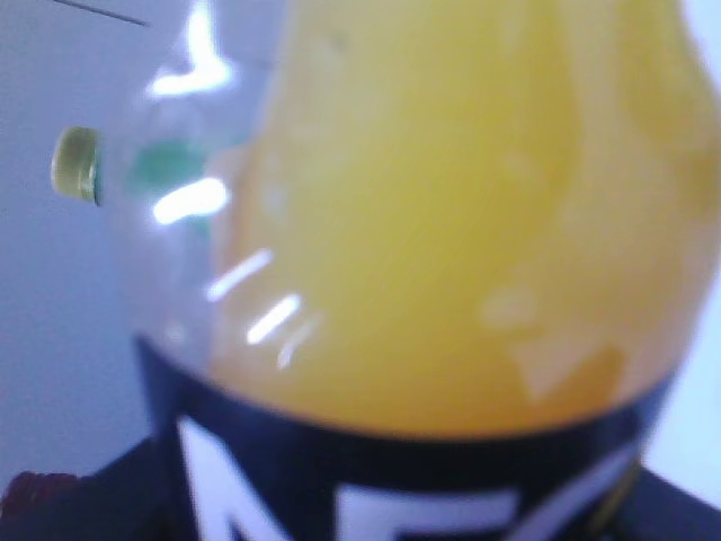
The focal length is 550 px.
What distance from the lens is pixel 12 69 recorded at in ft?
0.894

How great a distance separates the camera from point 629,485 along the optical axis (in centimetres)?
7.4

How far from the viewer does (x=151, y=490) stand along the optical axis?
0.071 meters

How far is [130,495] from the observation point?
70 mm

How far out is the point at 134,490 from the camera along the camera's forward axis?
7.2 centimetres

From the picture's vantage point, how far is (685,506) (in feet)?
0.223

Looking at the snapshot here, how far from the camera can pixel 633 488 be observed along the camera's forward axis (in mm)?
73
